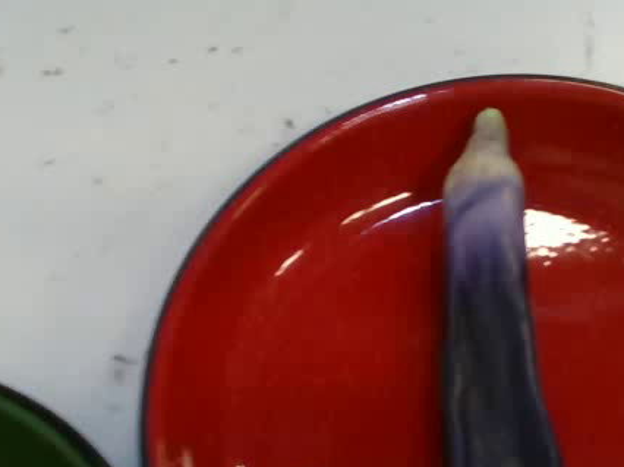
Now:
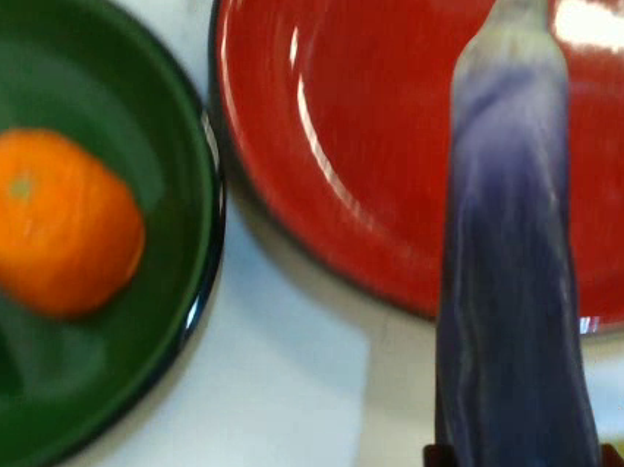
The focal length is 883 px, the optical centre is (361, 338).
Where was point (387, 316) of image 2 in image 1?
out of view
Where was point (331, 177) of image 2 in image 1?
out of view
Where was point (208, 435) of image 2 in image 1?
out of view
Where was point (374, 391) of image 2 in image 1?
out of view
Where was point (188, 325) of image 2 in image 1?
out of view
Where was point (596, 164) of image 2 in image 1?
out of view
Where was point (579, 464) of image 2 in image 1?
moved
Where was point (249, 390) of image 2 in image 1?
out of view
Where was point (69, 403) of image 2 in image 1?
out of view
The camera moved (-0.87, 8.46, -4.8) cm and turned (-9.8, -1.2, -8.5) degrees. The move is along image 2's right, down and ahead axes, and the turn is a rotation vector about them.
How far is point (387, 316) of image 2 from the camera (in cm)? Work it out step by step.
Same point in image 1: out of view, so can't triangulate
Estimated depth ≈ 34.1 cm
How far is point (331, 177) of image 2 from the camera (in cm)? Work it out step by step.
Same point in image 1: out of view, so can't triangulate
Estimated depth ≈ 34.9 cm
